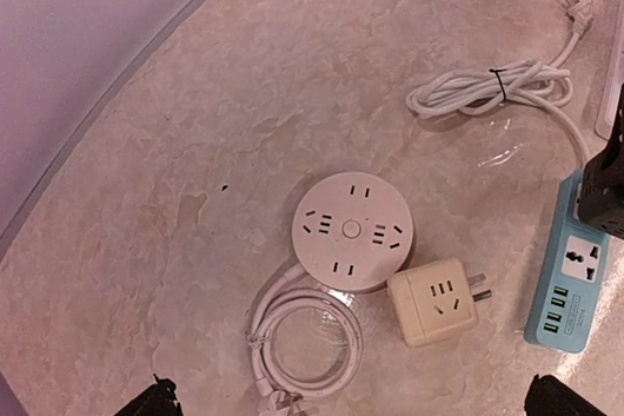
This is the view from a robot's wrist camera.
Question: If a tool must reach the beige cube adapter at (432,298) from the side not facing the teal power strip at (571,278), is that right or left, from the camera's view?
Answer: left

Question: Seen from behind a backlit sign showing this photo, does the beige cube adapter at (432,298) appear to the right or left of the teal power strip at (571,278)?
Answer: right

